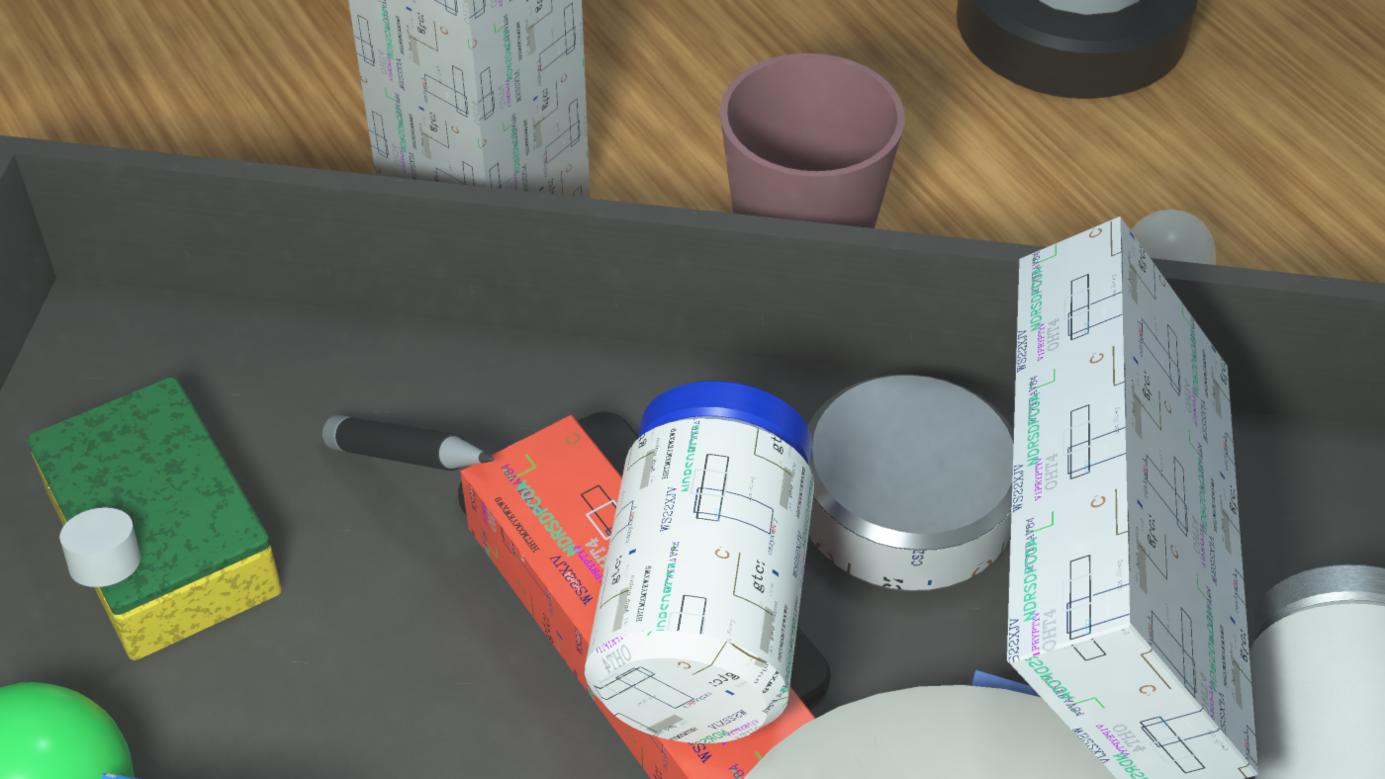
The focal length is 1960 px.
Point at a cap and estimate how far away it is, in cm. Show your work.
Position in the image: (100, 547)
Opposite edges: (91, 510), (109, 584)
Span in pixels = sqrt((109 - 91)^2 + (584 - 510)^2) = 76 px
Actual span: about 2.8 cm
Depth = focal length * actual span / span in pixels = 1960 * 2.8 / 76 = 72.2 cm
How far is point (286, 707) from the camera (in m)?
0.71
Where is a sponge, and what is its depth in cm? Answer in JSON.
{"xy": [167, 511], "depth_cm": 71.8}
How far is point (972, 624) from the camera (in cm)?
73.2
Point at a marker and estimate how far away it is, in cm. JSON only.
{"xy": [402, 443], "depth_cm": 73.6}
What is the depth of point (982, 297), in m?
0.77
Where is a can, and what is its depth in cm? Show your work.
Position in the image: (910, 482)
Opposite edges: (910, 375), (910, 590)
Span in pixels = 590 - 375 = 215 px
Actual span: about 8.7 cm
Depth = focal length * actual span / span in pixels = 1960 * 8.7 / 215 = 79.3 cm
